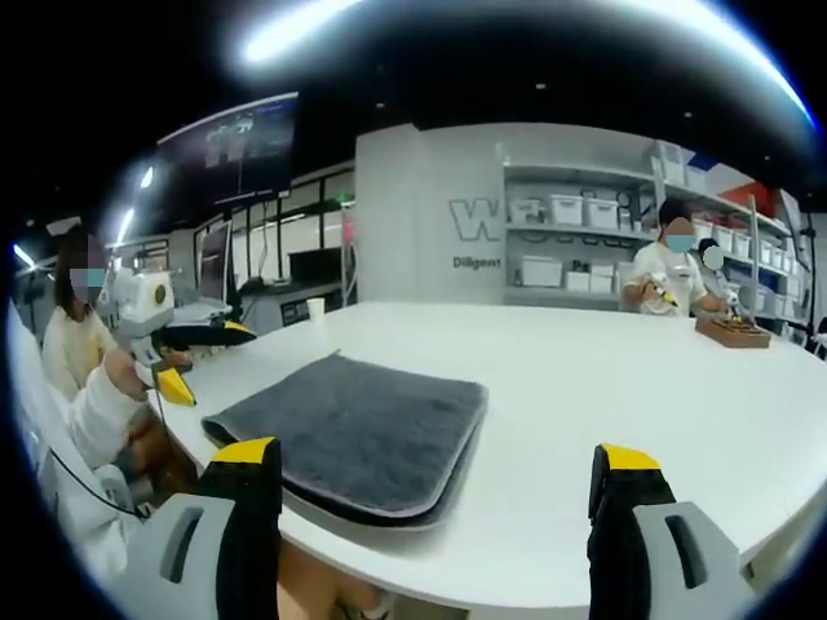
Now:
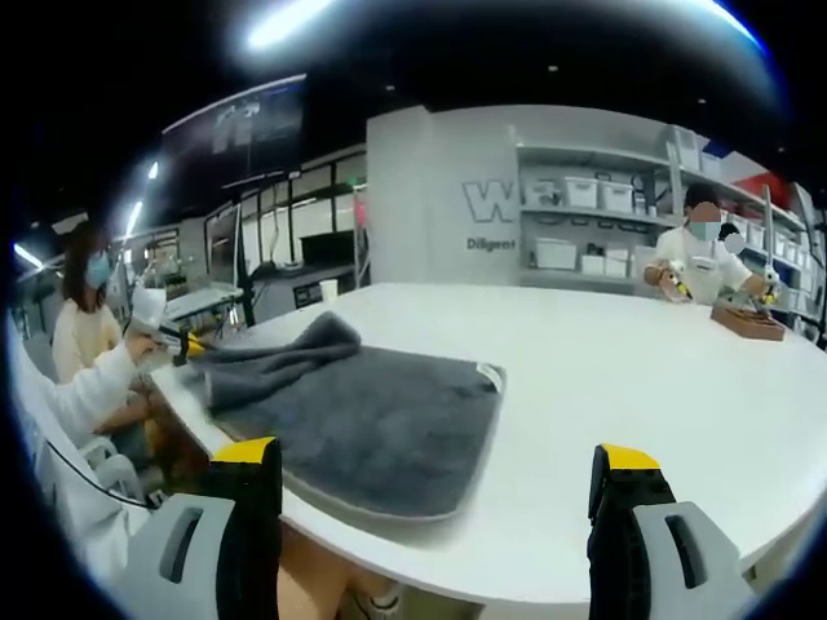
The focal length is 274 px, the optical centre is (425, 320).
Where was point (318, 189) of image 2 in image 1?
[307, 204]
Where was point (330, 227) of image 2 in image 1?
[317, 244]
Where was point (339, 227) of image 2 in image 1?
[326, 244]
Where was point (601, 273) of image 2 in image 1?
[586, 289]
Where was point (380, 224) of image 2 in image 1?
[367, 241]
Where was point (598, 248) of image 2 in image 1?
[583, 265]
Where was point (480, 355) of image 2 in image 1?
[465, 373]
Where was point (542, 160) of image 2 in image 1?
[528, 178]
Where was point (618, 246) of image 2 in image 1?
[603, 262]
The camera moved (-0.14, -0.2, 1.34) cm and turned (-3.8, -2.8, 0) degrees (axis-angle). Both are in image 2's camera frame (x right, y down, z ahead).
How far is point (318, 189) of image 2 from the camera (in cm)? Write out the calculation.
Match in image 1: (307, 204)
Lens distortion: too large to triangulate
Depth ≈ 390.7 cm
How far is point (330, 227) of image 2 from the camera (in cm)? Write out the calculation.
Match in image 1: (317, 244)
Lens distortion: too large to triangulate
Depth ≈ 399.1 cm
